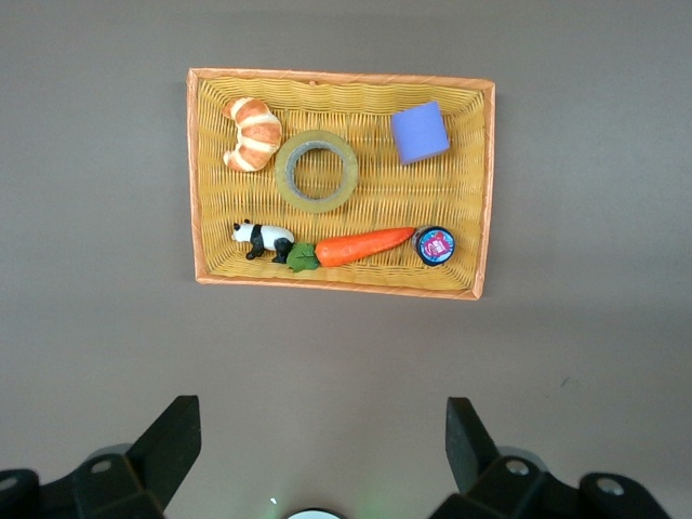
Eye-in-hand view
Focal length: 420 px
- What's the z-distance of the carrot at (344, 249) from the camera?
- Around 59.6 centimetres.
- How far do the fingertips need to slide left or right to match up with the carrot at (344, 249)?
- 0.2 centimetres to the right.
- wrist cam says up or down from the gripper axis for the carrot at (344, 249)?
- Shift up, then it points at the carrot at (344, 249).
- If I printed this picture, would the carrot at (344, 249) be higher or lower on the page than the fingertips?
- The carrot at (344, 249) is higher in the picture.
